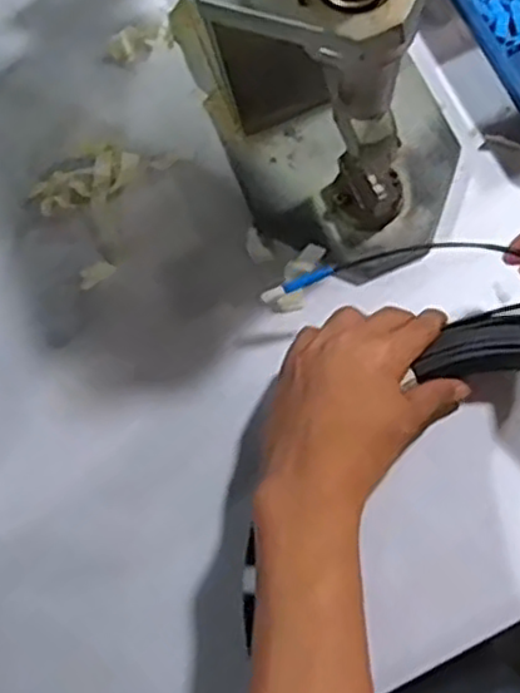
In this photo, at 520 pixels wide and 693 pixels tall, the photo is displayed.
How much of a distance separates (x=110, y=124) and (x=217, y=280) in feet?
0.506

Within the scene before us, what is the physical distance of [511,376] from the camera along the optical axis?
49.3 cm

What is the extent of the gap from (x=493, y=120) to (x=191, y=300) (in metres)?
0.252

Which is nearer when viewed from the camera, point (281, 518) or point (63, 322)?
point (281, 518)

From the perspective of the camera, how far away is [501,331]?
0.460 m

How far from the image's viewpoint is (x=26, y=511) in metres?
0.525

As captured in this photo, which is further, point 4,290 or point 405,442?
point 4,290

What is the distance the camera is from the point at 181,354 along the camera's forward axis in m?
0.538

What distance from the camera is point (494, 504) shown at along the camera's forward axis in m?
0.476

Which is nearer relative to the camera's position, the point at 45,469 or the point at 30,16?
the point at 45,469

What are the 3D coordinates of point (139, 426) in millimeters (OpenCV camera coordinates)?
(-75, 50, 530)

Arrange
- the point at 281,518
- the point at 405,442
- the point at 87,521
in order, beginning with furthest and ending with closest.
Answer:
the point at 87,521
the point at 405,442
the point at 281,518

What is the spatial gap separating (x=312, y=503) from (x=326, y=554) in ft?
0.081

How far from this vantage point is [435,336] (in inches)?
17.93

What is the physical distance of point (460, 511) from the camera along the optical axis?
0.480 metres

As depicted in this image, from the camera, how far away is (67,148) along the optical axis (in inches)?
23.54

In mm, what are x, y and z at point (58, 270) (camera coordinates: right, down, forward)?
(-136, -55, 566)

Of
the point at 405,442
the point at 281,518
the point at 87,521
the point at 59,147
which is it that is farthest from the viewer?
the point at 59,147

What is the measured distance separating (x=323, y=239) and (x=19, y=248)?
0.215 m

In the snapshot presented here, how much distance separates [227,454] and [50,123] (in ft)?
0.937

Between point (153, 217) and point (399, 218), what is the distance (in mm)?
173

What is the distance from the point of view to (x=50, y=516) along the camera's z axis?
20.57 inches

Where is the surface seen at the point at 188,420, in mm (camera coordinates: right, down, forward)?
(-43, 46, 525)
